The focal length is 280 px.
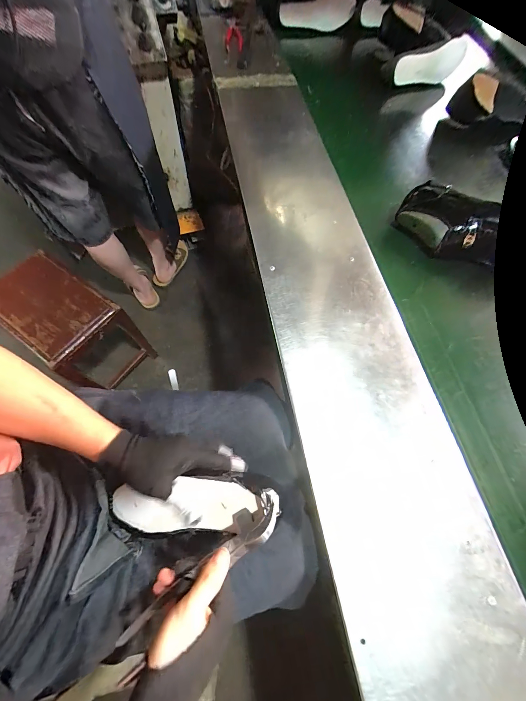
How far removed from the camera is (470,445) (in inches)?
17.37

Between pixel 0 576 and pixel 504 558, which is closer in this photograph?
pixel 0 576

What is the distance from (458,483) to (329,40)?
5.256 feet

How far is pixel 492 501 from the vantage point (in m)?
0.412

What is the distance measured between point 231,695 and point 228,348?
1.149 metres

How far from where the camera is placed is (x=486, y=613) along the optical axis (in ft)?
1.097

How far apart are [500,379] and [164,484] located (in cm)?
57.3

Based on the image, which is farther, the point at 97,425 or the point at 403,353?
the point at 403,353

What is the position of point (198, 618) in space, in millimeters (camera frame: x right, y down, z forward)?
(-57, 237, 248)

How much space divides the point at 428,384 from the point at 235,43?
4.355ft

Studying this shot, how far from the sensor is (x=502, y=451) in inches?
17.27

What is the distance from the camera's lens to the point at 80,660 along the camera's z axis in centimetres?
32.8

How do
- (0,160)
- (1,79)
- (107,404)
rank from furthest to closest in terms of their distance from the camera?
(0,160)
(1,79)
(107,404)

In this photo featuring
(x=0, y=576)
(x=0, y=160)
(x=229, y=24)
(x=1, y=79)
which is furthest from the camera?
(x=229, y=24)

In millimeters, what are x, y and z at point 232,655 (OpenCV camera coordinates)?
(-101, 1010, 930)

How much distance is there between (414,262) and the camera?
0.607 m

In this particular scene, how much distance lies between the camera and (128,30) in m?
0.844

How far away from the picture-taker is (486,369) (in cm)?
51.1

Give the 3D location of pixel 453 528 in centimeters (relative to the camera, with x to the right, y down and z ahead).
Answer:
(24.9, 23.2, 36.7)

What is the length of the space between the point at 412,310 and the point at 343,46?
1.389 metres

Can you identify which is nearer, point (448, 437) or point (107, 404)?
point (448, 437)

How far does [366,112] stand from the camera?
1020 millimetres

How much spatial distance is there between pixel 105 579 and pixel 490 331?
2.414 ft
